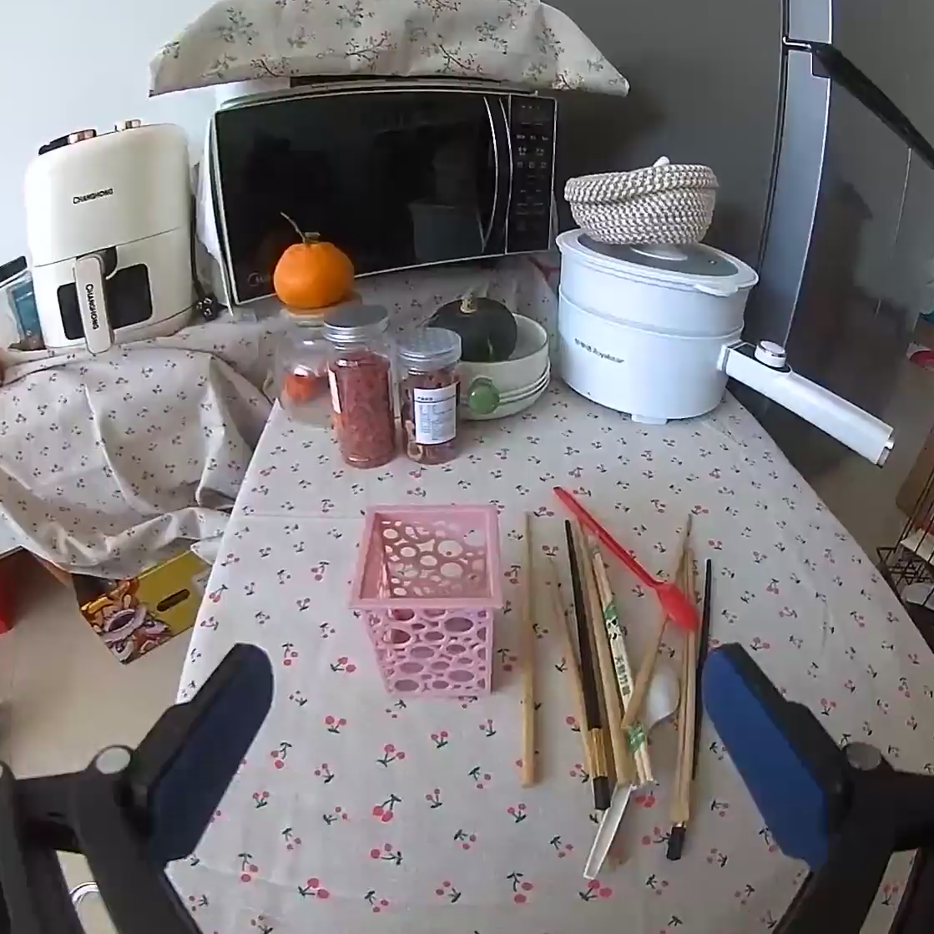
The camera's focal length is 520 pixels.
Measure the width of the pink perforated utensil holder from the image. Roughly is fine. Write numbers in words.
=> seven centimetres
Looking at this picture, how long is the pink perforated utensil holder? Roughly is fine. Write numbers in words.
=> twelve centimetres
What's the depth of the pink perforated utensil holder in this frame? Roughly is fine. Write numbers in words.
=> twenty-six centimetres
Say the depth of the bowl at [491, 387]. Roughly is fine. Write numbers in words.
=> forty-seven centimetres
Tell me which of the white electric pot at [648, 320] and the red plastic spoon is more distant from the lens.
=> the white electric pot
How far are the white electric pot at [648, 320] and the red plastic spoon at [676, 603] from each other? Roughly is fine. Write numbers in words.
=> twenty-eight centimetres
